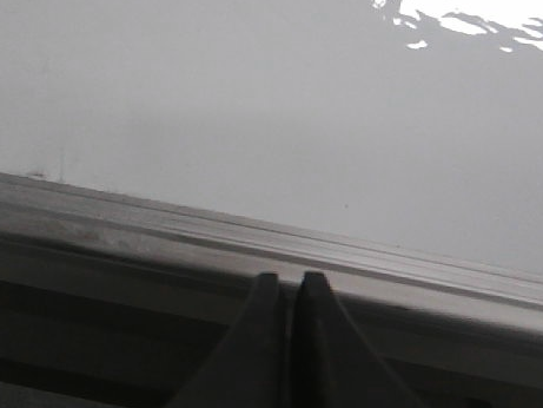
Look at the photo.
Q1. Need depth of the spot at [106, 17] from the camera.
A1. 0.199 m

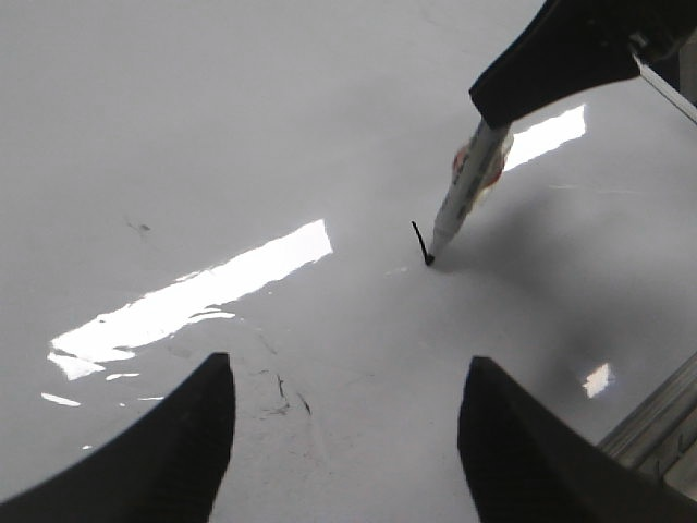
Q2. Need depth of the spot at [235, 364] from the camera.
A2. 0.256 m

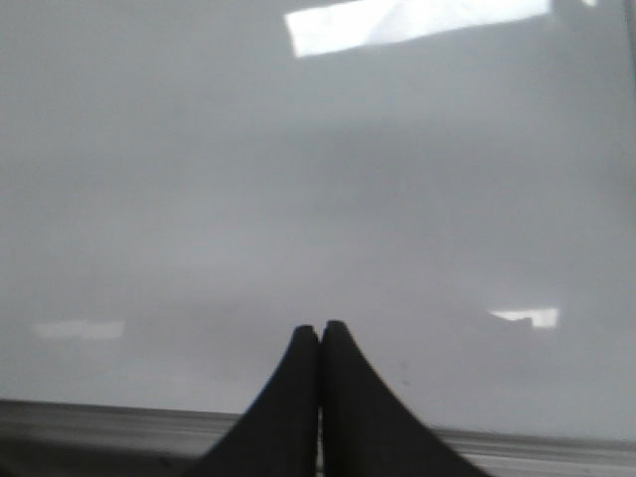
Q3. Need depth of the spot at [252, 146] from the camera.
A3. 0.211 m

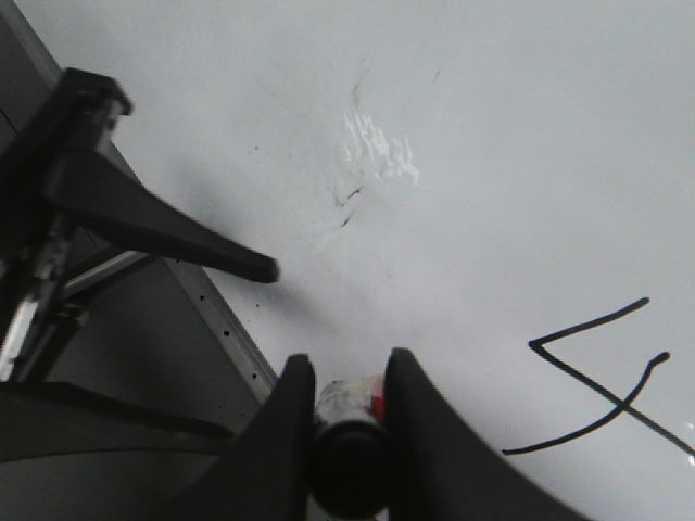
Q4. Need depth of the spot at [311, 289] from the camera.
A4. 0.279 m

